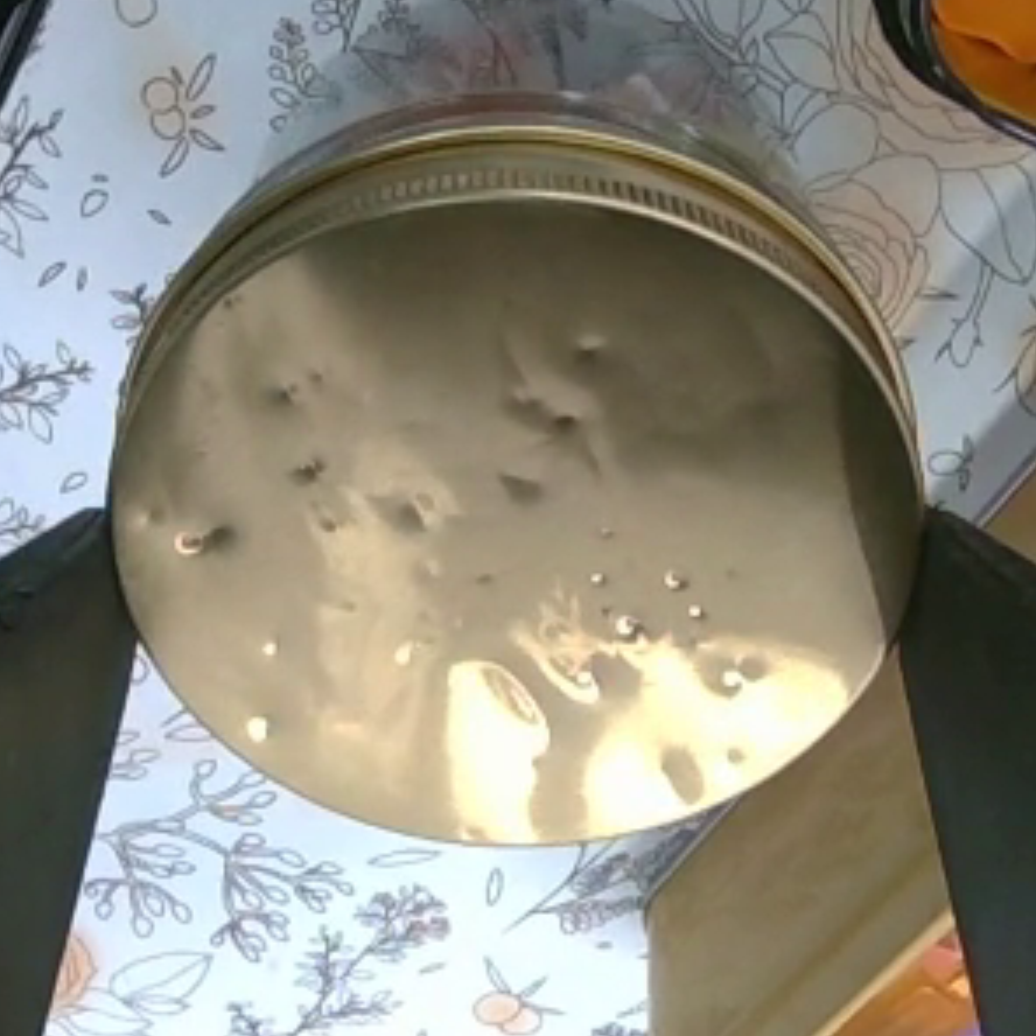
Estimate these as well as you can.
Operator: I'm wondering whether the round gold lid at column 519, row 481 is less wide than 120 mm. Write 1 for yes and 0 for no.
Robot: 1
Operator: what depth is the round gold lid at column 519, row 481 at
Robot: I'd estimate 131 mm.
